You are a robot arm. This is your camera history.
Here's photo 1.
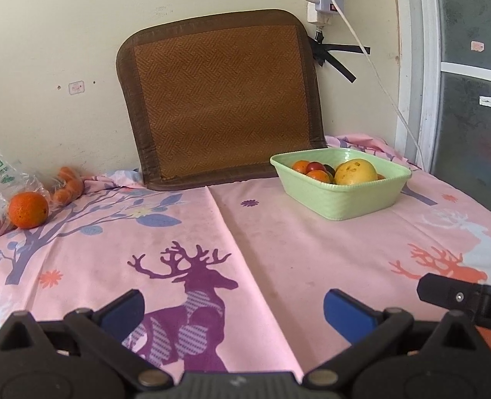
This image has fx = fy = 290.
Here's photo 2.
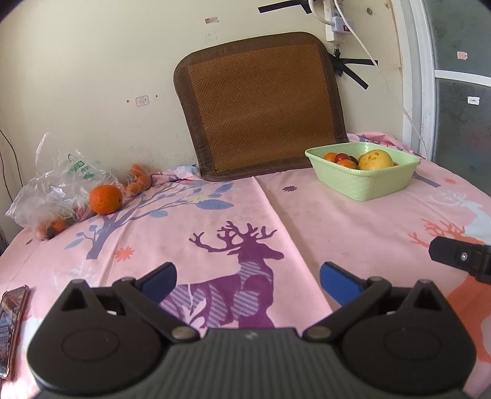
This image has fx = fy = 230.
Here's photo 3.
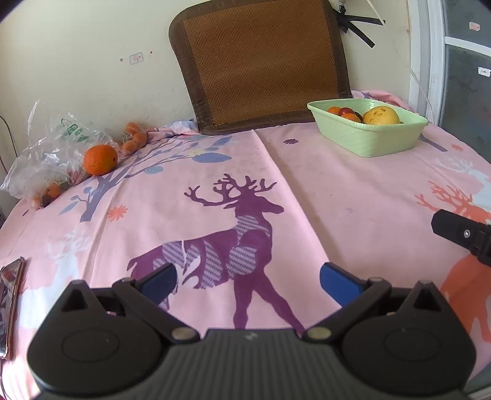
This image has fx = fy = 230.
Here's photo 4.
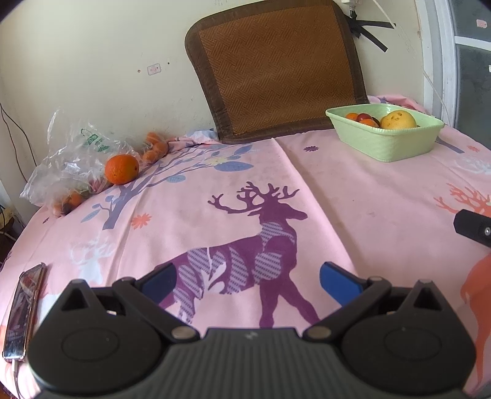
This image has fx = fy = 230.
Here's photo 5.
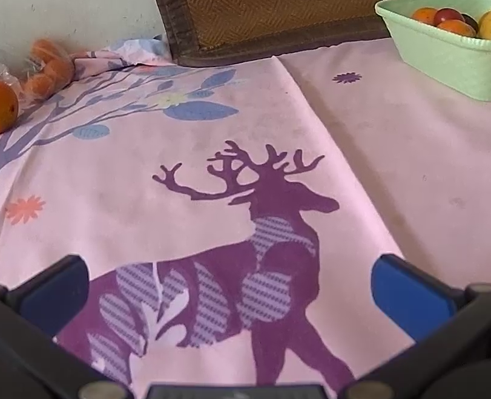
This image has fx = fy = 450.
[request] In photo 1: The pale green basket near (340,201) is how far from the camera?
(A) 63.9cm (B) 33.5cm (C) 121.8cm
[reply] B
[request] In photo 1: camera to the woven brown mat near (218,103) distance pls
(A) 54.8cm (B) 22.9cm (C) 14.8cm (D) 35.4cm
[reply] A
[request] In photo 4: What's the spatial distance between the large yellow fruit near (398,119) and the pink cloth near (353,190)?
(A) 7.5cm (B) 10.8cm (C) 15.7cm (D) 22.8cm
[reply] C
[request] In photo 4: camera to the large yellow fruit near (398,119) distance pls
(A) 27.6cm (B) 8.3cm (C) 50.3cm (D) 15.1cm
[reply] A
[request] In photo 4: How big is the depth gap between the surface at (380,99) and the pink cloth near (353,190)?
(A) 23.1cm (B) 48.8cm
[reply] A
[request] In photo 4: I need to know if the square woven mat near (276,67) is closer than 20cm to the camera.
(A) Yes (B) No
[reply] B
